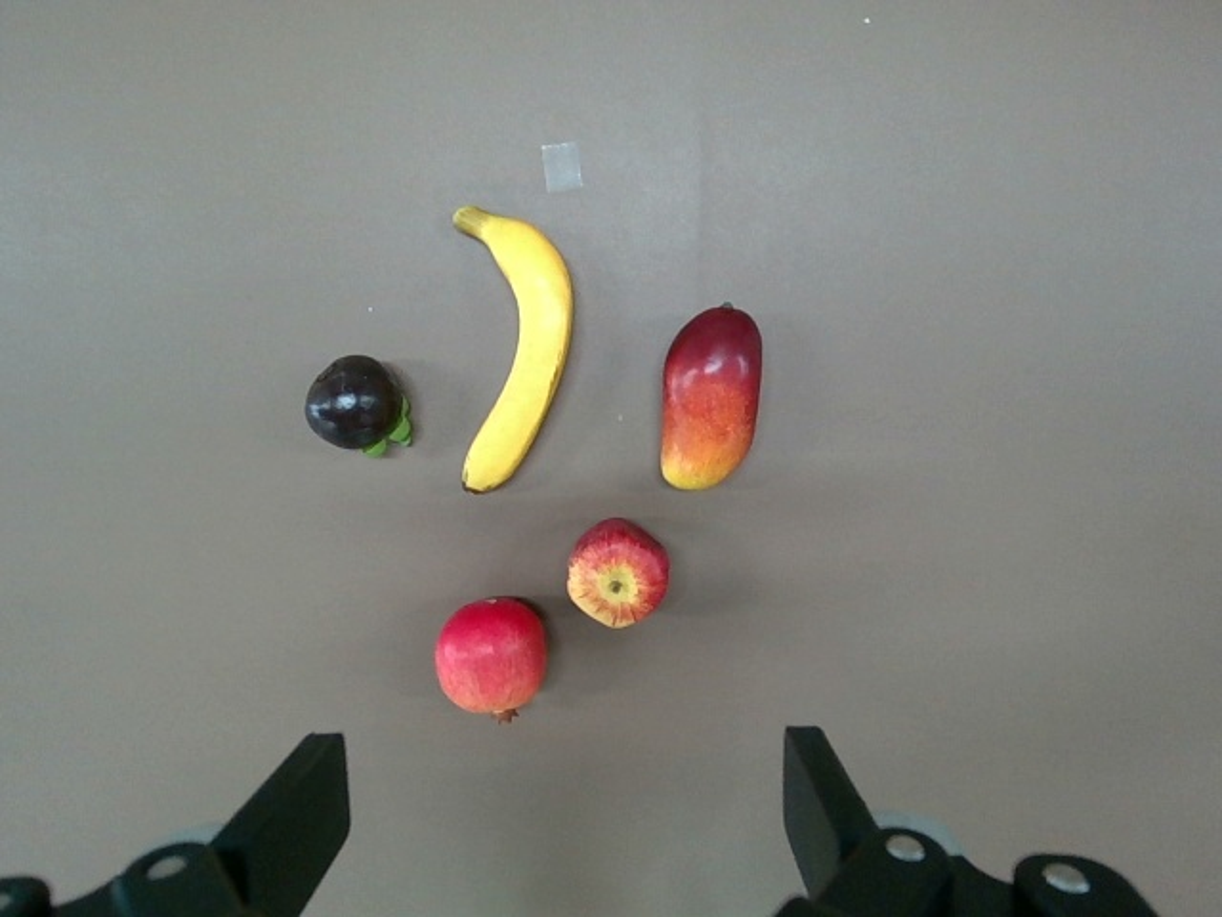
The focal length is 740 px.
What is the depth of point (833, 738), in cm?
56.1
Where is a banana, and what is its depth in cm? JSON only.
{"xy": [527, 258], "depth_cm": 47.8}
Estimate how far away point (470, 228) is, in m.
0.489
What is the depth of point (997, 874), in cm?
57.9
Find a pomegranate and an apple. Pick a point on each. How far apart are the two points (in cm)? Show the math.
Pomegranate: pixel (489, 654), depth ≈ 49.1 cm
Apple: pixel (617, 562), depth ≈ 48.0 cm
Difference across the image ≈ 10.5 cm
Depth difference = 49.1 − 48.0 = 1.1 cm
Straight-line distance = √(difference across the image² + depth difference²) = √(10.5² + 1.1²) = 10.6 cm
